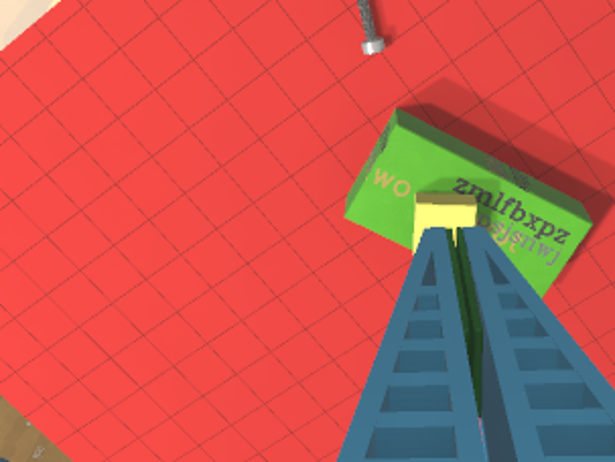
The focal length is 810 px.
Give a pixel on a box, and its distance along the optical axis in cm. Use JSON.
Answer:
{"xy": [463, 169], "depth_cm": 40.8}

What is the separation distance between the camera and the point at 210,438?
532 mm

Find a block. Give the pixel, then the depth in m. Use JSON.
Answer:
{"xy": [443, 211], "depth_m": 0.401}

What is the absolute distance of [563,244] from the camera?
1.378 feet

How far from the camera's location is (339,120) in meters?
0.435

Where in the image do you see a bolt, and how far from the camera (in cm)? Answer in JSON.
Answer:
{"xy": [366, 15], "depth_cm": 40.3}

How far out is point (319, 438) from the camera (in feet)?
1.722

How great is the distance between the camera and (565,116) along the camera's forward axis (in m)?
0.422

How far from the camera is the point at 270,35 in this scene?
1.377ft

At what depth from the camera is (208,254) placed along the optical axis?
0.477m

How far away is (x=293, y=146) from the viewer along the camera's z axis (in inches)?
17.49
